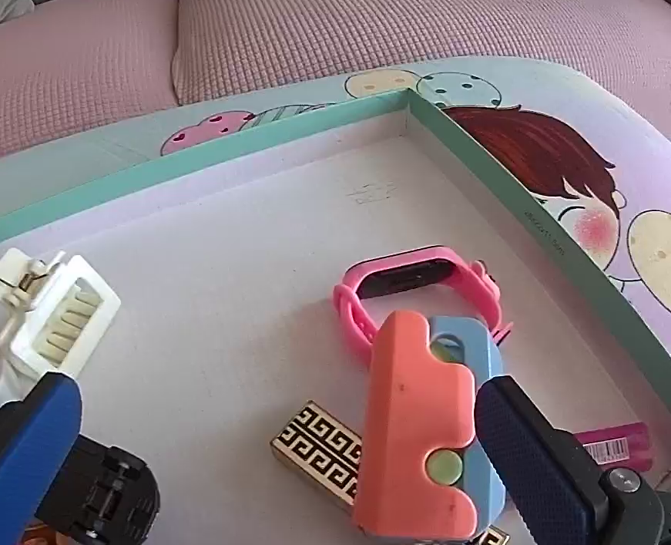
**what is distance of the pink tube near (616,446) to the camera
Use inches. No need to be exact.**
5

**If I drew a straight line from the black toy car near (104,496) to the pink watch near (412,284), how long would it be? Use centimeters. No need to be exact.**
14

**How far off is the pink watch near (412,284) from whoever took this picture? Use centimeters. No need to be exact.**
19

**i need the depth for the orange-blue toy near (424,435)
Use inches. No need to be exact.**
5

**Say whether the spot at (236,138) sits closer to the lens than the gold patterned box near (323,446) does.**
No

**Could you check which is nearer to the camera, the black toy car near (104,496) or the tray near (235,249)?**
black toy car

